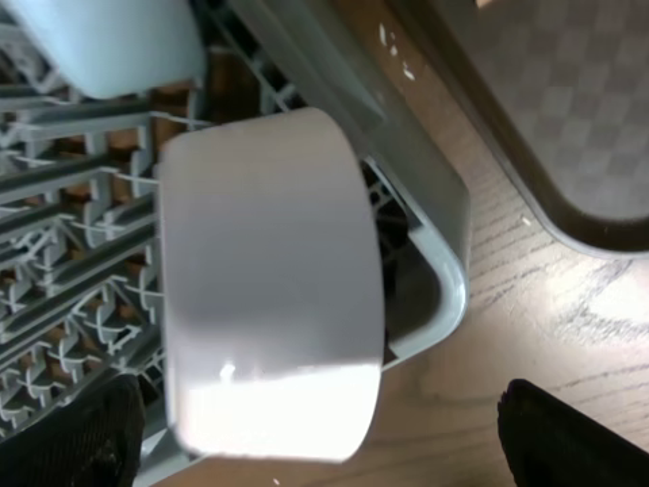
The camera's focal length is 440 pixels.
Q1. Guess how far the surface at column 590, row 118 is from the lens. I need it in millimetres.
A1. 205

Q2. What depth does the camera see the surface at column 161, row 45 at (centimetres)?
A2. 15.7

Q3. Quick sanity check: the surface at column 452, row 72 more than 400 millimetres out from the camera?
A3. Nope

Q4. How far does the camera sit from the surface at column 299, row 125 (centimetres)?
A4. 12.8

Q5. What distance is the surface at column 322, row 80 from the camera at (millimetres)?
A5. 138

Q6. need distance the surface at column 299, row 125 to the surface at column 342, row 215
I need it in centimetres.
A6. 3.4

